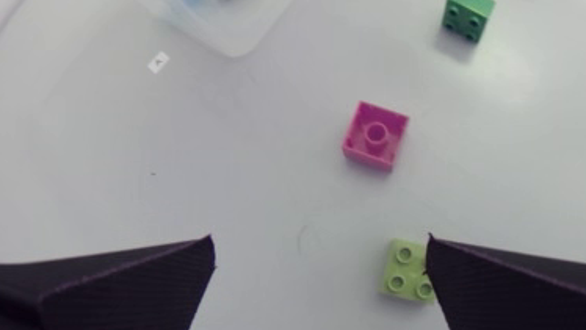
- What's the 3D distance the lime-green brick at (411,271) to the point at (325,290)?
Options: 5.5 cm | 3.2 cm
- 5.5 cm
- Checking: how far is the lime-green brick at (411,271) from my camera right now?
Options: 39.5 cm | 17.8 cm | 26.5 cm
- 17.8 cm
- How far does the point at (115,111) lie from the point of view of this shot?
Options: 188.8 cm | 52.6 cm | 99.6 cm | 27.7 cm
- 27.7 cm
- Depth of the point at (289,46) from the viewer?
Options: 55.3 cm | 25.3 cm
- 25.3 cm
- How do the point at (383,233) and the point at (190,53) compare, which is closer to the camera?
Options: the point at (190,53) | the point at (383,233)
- the point at (383,233)
